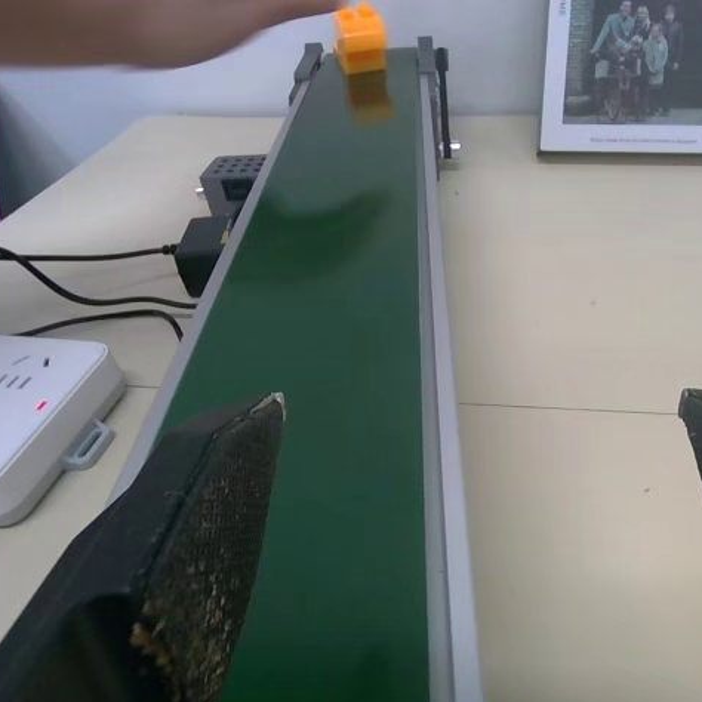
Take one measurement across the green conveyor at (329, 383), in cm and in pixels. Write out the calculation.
True size: about 9.7 cm
Opposite edges: (157, 396), (453, 374)
Size in pixels = sqrt((453 - 157)^2 + (396 - 374)^2) = 297 px
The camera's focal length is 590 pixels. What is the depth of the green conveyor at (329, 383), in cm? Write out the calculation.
Distance from the camera = focal length * true size / size in pixels = 590 * 9.7 / 297 = 19.3 cm
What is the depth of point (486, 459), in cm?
24.8
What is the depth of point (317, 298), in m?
0.230
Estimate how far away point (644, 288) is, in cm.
34.0
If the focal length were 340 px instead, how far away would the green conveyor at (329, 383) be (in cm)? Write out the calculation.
Distance from the camera = focal length * true size / size in pixels = 340 * 9.7 / 297 = 11.1 cm
